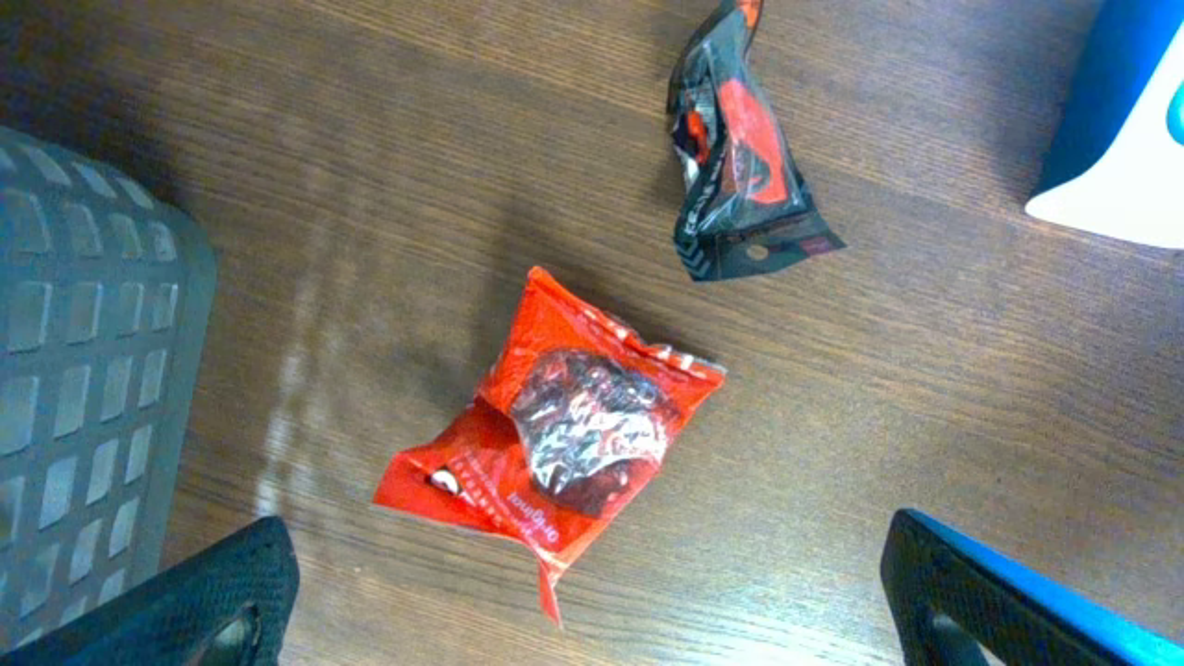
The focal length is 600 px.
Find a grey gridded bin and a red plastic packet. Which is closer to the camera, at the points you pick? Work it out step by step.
Grey gridded bin: pixel (104, 252), depth ≈ 22.8 cm
Red plastic packet: pixel (544, 459), depth ≈ 28.4 cm
Compare the depths: 22.8 < 28.4
Closer to the camera: grey gridded bin
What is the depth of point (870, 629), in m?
0.32
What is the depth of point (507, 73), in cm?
30.5
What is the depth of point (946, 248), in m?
0.30
